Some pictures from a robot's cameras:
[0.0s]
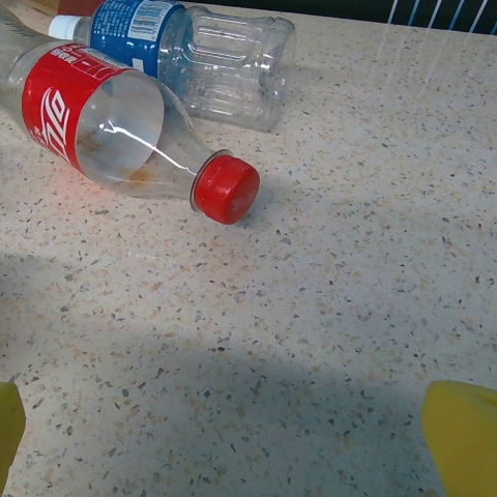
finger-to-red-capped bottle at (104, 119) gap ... 6 inches.
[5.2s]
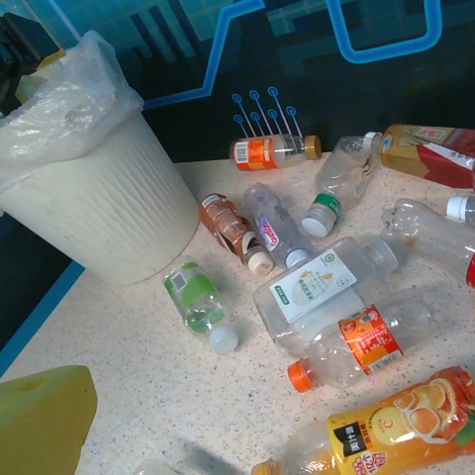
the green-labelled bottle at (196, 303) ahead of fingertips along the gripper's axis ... 13 inches.
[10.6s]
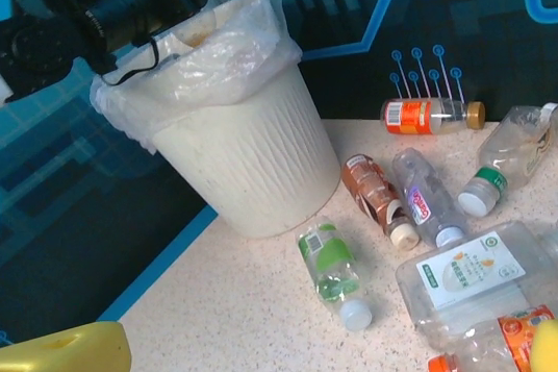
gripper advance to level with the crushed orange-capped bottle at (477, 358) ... 7 inches.
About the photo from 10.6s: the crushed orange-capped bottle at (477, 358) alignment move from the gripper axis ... 5 inches to the right and 8 inches down.
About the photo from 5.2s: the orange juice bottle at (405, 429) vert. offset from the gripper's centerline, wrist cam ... 7 inches down.
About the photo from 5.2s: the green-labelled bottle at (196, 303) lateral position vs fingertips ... 4 inches to the left.
